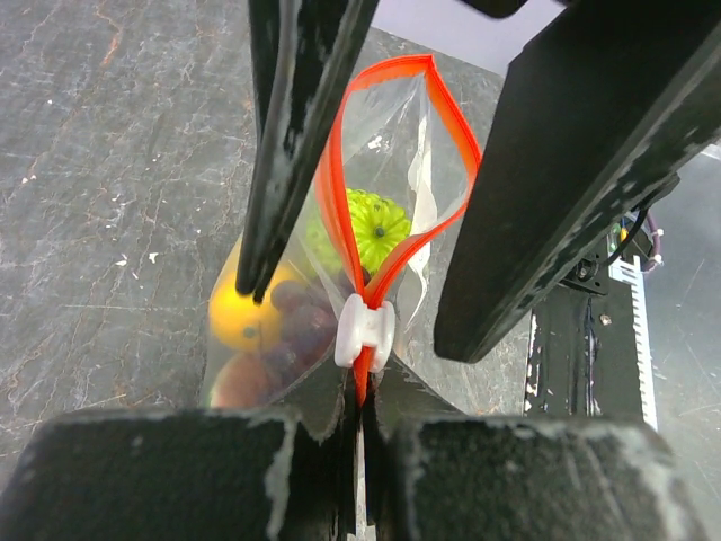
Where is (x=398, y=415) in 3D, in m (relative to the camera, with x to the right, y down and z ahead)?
(0.005, 0.024, 0.074)

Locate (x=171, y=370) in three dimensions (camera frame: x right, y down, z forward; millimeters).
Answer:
(-149, 77, 334)

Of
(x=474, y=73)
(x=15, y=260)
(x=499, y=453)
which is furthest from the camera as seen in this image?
(x=474, y=73)

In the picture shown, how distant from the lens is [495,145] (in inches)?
3.44

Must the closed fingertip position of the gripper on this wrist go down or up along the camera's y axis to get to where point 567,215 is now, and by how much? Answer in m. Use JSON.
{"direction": "up", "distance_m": 0.027}

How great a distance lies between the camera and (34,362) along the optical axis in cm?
31.6

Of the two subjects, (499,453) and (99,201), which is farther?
(99,201)

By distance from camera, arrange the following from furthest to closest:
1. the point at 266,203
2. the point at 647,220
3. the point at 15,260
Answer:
1. the point at 647,220
2. the point at 15,260
3. the point at 266,203

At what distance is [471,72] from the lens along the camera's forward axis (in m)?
0.659

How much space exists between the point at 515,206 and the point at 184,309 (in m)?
0.341

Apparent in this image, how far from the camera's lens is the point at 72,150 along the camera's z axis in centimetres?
42.4

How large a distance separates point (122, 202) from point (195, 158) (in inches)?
3.41

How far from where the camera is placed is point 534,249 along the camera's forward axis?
0.068 m

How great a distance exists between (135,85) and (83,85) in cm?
5.1

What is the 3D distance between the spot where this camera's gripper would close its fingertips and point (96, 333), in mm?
281

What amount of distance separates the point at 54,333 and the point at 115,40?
38.6 cm

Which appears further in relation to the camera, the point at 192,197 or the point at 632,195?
the point at 192,197

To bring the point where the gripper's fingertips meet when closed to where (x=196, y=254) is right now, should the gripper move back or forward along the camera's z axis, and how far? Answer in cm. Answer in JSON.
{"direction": "forward", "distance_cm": 24.3}

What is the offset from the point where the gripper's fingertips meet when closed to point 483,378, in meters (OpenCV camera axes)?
(0.105, 0.077, 0.239)

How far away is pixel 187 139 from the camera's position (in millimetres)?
464

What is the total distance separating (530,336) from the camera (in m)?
0.423

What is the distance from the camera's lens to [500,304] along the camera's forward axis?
7.4cm

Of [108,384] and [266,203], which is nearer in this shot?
[266,203]

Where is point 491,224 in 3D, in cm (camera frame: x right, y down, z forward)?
(2.2, -0.8, 7.9)

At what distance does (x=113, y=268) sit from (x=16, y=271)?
0.231 ft

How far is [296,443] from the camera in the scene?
0.126 feet

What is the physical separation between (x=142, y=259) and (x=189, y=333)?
83 mm
